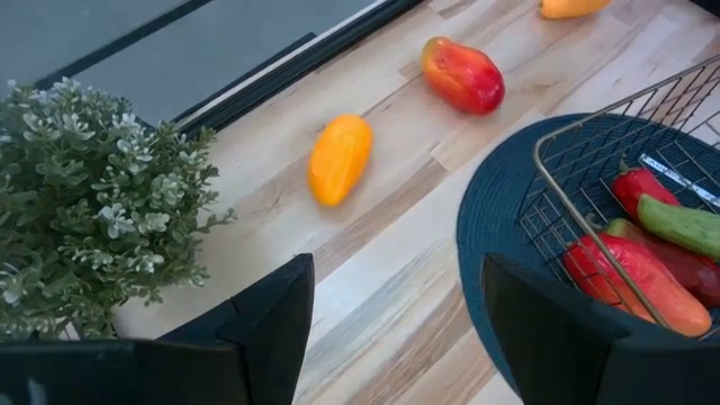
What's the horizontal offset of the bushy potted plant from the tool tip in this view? 172mm left.
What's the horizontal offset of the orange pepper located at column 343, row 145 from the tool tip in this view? 32mm left.
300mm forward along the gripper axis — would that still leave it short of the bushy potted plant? Nope.
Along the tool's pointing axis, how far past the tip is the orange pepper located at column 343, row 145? 285mm.
